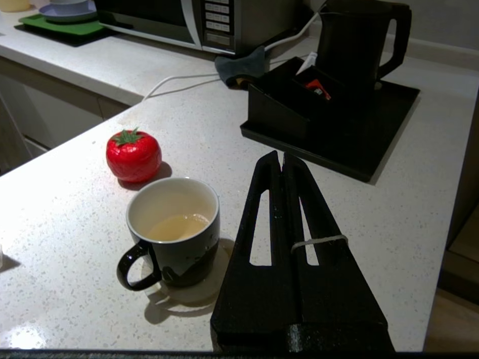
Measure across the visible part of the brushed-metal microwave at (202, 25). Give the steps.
Actual size ≈ 55.5 cm
Edge pixels: (103, 25), (295, 25)
Size in the image = 295 − 103 = 192 px
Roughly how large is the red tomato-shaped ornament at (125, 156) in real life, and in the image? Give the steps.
Actual size ≈ 7.4 cm
Edge pixels: (106, 160), (160, 151)
Size in the image = √((160 − 106)² + (160 − 151)²) = 55 px
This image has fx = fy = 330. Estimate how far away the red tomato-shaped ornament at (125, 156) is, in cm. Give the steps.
Depth = focal length × actual size ÷ size in the image = 330 × 7.4 ÷ 55 = 44.4 cm
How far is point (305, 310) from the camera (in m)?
0.07
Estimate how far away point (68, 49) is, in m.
0.89
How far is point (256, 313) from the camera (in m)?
0.07
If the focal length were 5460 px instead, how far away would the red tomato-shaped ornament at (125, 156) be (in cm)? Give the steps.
Depth = focal length × actual size ÷ size in the image = 5460 × 7.4 ÷ 55 = 734.6 cm
